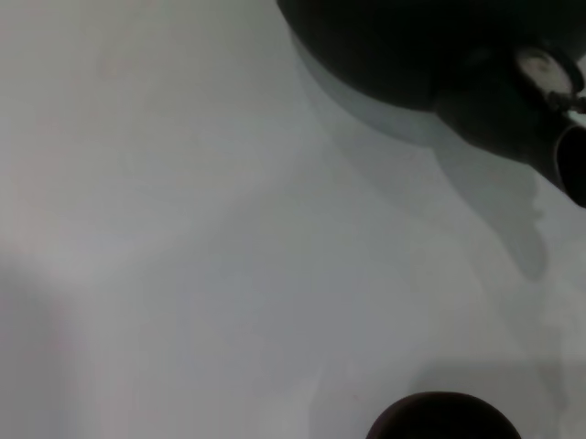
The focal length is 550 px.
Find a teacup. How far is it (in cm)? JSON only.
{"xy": [443, 418], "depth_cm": 18.5}
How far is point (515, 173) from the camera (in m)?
0.22
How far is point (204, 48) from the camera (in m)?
0.22
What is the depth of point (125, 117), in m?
0.21
